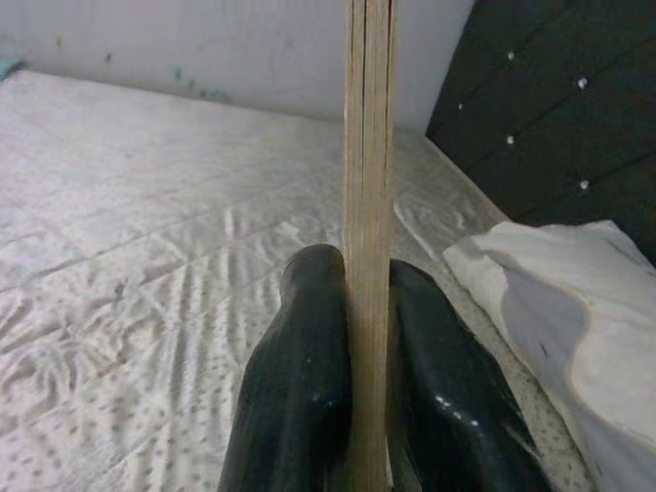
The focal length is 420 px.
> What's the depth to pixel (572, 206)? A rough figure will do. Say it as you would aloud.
Ninety-two centimetres
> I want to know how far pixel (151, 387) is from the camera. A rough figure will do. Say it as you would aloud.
Forty-eight centimetres
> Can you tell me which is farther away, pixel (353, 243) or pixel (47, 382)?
Pixel (47, 382)
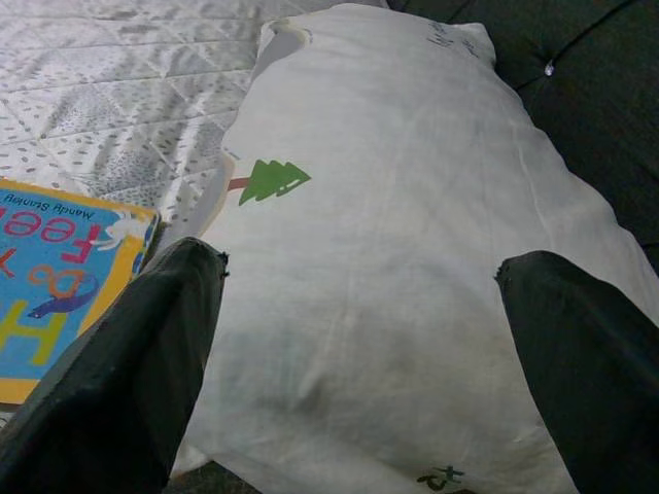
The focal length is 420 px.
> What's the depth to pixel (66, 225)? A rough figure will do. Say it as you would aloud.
Thirty-six centimetres
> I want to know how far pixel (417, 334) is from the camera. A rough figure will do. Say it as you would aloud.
Twenty-two centimetres
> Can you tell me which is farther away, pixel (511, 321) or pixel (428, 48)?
Pixel (428, 48)
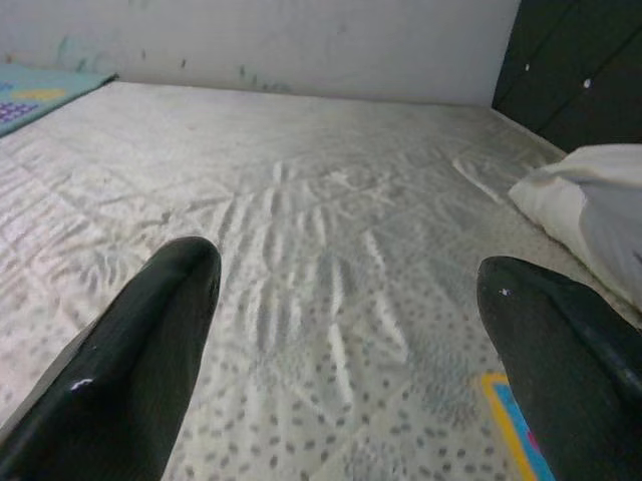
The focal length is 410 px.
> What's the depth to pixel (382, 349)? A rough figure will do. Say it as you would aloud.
Forty centimetres
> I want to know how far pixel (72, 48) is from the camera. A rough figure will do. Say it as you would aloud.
One hundred twenty-seven centimetres
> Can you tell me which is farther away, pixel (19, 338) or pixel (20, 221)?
Pixel (20, 221)
